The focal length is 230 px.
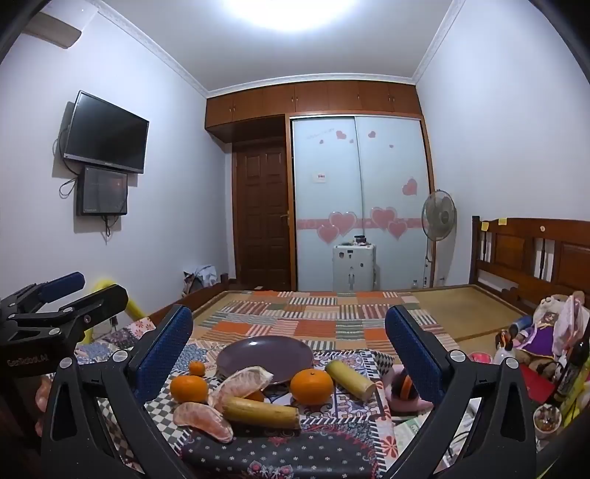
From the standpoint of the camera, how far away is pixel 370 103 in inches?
80.28

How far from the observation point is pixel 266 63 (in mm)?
1855

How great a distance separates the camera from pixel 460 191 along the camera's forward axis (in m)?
1.49

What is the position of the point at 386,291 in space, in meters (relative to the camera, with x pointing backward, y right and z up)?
(-1.415, 0.662, -0.313)

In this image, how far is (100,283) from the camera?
1.07m

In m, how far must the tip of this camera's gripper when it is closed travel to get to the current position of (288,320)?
1.01

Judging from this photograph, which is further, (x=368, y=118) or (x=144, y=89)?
(x=368, y=118)

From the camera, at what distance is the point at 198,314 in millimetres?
1139

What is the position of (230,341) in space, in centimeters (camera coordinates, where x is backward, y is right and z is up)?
(-86.4, -23.7, -40.1)

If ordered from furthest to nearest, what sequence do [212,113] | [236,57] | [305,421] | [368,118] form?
[212,113], [368,118], [236,57], [305,421]

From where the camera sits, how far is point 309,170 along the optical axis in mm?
2270

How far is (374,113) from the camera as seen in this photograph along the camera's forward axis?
6.697ft

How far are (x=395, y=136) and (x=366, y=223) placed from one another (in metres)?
1.01

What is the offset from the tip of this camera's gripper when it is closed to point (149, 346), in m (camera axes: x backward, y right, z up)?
(0.054, -0.059, -0.006)

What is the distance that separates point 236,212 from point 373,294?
221.9cm

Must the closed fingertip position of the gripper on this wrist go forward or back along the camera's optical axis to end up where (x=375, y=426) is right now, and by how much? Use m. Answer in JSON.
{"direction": "forward", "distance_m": 0.098}

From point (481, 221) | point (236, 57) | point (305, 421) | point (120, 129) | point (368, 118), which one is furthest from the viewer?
point (368, 118)

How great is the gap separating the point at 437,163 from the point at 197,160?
258.5cm

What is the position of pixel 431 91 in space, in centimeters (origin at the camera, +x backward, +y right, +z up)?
(-157.1, 145.5, 154.6)

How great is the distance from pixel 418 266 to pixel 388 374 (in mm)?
1948

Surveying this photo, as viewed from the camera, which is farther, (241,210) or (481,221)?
(241,210)

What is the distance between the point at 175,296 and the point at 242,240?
4.449 feet

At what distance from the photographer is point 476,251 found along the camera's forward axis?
4.101ft

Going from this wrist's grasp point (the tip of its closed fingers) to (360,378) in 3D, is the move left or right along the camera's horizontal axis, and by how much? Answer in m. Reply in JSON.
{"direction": "right", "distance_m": 0.116}

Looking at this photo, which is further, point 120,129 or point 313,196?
point 313,196

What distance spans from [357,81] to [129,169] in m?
2.45

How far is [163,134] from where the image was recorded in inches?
65.35
